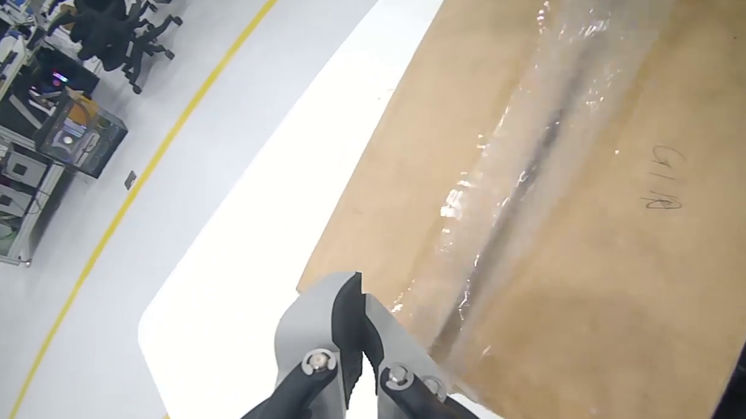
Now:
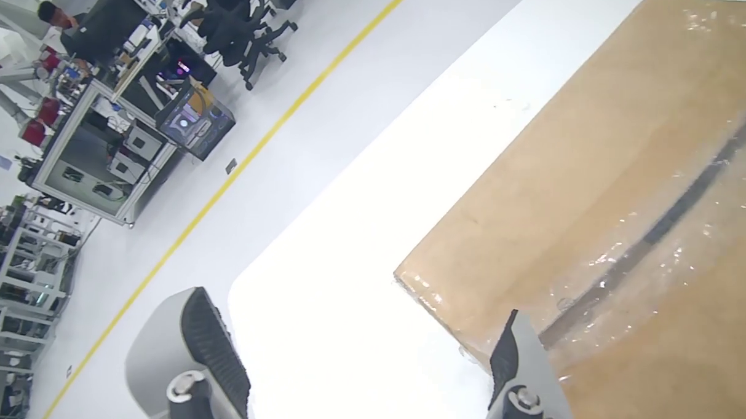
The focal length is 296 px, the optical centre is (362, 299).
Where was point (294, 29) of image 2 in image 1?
[178, 23]
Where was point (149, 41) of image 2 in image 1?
[15, 55]
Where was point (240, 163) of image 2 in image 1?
[140, 175]
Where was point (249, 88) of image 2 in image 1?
[138, 91]
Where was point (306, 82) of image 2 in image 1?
[200, 79]
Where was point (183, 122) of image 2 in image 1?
[67, 139]
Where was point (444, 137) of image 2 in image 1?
[334, 133]
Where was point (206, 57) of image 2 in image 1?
[85, 63]
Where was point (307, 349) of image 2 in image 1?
[231, 378]
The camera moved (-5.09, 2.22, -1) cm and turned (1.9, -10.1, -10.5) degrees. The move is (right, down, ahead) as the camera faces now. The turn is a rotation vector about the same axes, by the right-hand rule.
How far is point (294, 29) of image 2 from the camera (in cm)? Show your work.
Match in image 1: (178, 23)
Lens distortion: too large to triangulate
Depth ~ 247.0 cm
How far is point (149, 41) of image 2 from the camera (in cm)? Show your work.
Match in image 1: (15, 55)
Lens distortion: too large to triangulate
Depth ~ 230.1 cm
